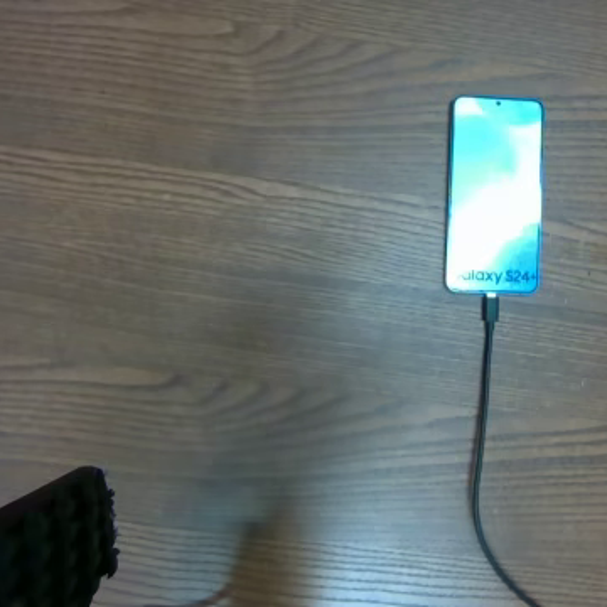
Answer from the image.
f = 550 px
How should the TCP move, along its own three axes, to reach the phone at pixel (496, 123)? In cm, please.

9.7 cm to the right, 0.9 cm up and 38.8 cm forward

